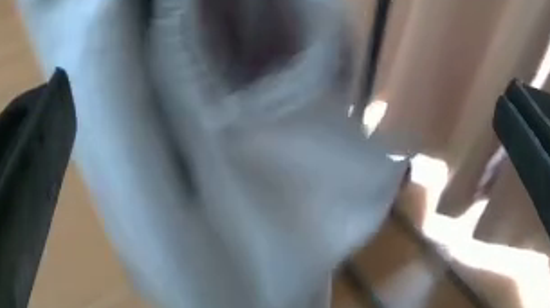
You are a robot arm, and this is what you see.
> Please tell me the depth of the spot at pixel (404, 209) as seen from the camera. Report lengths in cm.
That's 120.8 cm.
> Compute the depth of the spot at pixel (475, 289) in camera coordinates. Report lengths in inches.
The depth is 43.2 in.
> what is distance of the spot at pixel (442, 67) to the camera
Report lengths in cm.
Its depth is about 93.5 cm.
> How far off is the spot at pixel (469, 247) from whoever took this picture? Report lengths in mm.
Roughly 1144 mm.
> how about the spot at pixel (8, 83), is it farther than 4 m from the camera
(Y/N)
N.
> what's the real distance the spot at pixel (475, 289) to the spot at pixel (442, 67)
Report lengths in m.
0.426 m or so.
